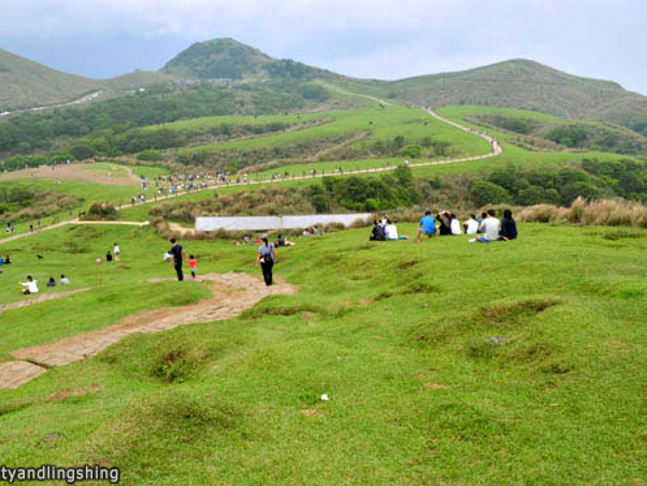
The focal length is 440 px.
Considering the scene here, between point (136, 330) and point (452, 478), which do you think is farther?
point (136, 330)

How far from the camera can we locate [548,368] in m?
6.86

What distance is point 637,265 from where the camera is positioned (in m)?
11.5

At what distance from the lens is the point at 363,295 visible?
1372 centimetres

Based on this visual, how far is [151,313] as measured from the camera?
1464cm

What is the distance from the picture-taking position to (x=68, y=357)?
11220 mm

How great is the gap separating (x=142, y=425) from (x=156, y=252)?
113 ft

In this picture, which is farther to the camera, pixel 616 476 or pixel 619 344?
pixel 619 344

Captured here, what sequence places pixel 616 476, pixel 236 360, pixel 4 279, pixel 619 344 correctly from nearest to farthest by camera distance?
pixel 616 476
pixel 619 344
pixel 236 360
pixel 4 279

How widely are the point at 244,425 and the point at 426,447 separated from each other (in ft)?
8.20

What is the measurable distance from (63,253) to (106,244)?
3.86 m

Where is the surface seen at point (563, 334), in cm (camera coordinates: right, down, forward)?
(413, 157, 757)

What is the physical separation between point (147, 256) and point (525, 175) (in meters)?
57.8

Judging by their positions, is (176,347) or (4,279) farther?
(4,279)

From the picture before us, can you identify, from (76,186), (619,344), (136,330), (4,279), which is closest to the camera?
(619,344)

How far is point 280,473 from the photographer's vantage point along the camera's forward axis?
5.10m

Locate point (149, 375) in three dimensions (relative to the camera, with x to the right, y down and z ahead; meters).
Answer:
(-3.80, 2.89, 9.51)

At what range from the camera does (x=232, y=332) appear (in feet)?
36.2

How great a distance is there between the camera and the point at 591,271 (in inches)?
440

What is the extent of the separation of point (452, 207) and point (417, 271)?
155ft

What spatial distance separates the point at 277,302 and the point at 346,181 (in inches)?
1864

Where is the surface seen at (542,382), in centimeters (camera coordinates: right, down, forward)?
(329, 210, 660)

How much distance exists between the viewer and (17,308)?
771 inches
